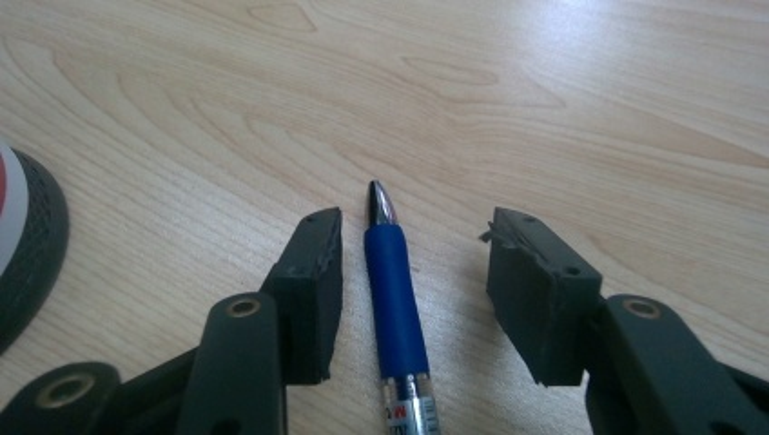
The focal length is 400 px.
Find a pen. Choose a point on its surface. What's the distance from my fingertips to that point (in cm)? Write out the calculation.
Where the fingertips would meet: pixel (414, 247), depth ≈ 11.2 cm
Pen: pixel (405, 367), depth ≈ 9.2 cm
Ahead = object depth − fingertip depth = 9.2 − 11.2 = -2.0 cm
Right of the fingertips ≈ -0.4 cm
Down from the fingertips ≈ 2.6 cm
Distance = √(ahead² + right² + down²) = √((-2.0)² + (-0.4)² + 2.6²) = 3.3 cm
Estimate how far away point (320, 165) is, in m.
0.128
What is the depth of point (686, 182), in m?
0.128
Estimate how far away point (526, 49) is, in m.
0.153
